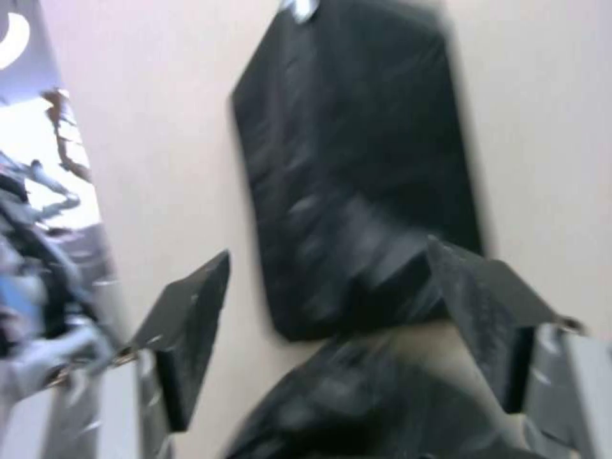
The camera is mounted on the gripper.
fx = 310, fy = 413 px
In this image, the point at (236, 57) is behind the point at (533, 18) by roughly 14.1 cm.
